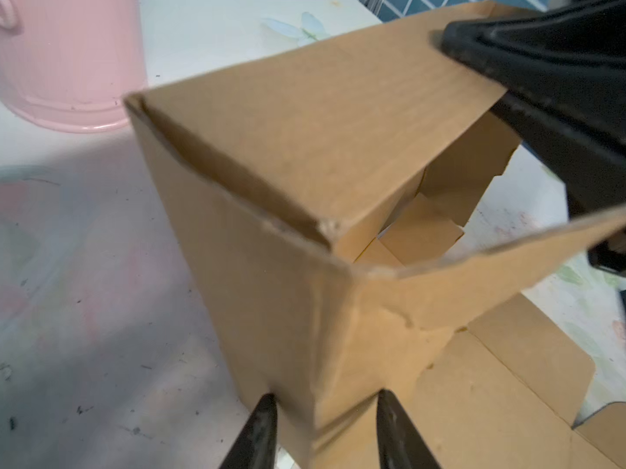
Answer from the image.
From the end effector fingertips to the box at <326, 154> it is 7.6 cm.
